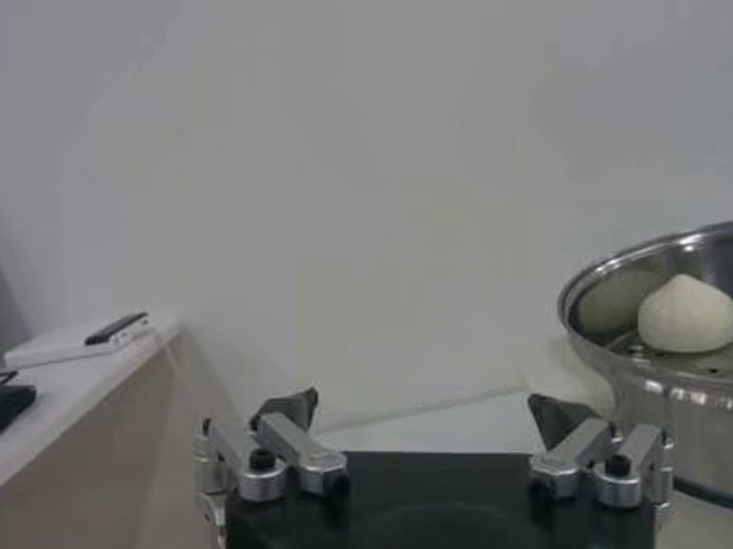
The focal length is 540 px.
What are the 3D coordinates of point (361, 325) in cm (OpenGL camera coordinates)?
(-0.5, -6.6, -70.1)

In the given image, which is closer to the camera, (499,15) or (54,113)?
(499,15)

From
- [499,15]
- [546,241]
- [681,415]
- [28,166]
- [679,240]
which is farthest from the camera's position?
[28,166]

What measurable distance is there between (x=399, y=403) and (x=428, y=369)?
6.2 cm

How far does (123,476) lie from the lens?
0.797m

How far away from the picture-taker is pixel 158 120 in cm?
67.8

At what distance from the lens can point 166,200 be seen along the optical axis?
69.9 cm

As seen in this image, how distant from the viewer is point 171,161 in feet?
2.256

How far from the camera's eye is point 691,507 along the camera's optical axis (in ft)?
0.926

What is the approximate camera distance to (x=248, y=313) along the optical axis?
71.8 centimetres

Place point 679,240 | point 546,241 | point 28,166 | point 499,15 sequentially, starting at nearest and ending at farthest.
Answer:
point 679,240 < point 499,15 < point 546,241 < point 28,166

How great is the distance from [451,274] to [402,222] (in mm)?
90

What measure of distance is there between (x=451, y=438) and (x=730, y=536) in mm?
394

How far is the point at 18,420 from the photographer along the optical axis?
20.23 inches

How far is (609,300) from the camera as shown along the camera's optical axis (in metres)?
0.456

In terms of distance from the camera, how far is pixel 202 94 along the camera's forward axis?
664 millimetres

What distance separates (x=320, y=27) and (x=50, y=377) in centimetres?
49.8

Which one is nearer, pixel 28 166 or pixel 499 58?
pixel 499 58

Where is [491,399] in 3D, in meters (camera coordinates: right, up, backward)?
(0.163, -0.162, -0.696)

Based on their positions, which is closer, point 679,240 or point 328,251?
point 679,240

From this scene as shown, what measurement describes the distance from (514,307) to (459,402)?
14.5cm

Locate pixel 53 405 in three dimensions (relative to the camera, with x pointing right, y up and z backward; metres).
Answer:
(-0.298, -0.125, -0.532)

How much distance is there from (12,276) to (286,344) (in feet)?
1.249
